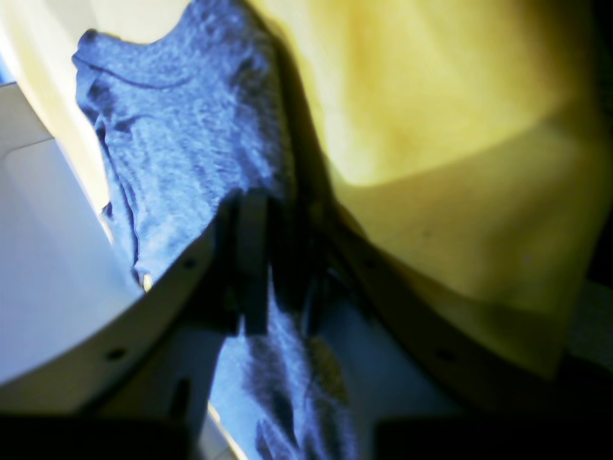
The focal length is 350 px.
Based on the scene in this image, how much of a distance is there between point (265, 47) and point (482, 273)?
8.4 centimetres

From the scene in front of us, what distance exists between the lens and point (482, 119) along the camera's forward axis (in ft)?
0.264

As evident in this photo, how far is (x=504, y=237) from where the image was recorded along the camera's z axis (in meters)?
0.087

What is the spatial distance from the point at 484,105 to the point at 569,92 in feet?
0.051

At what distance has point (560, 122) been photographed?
7.4 centimetres

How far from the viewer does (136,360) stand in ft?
0.180

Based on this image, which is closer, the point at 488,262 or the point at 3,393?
the point at 3,393

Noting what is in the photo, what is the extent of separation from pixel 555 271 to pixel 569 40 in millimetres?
52

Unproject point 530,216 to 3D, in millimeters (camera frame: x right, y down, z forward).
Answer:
(53, -3, 83)

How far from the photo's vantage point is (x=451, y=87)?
0.082 meters

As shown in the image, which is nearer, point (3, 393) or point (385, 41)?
point (3, 393)

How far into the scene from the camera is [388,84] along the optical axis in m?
0.089

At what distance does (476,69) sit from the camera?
77 mm

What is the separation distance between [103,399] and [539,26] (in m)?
0.100

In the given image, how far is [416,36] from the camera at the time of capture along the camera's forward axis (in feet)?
0.265

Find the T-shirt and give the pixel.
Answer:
[186, 127]

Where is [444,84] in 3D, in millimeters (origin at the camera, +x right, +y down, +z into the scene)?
(32, -34, 82)

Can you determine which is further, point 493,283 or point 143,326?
point 493,283
